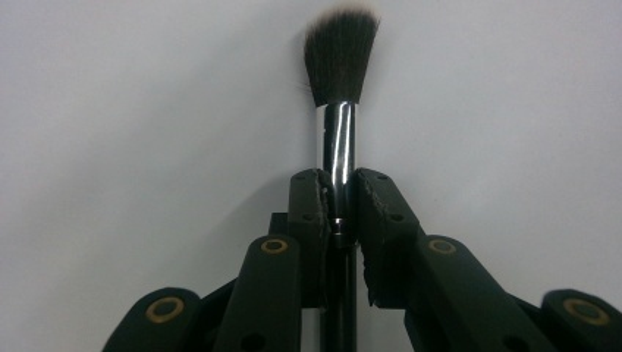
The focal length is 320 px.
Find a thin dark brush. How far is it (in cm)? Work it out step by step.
Location: (342, 33)
Endpoints: (306, 48), (367, 63)
Apparent span = √((367 − 306)² + (63 − 48)²) = 63 px
Actual span ≈ 1.9 cm
Depth = focal length × actual span ÷ apparent span = 320 × 1.9 ÷ 63 = 9.7 cm
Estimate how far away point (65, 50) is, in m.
0.124
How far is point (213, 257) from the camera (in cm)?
11.5
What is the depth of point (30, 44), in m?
0.125
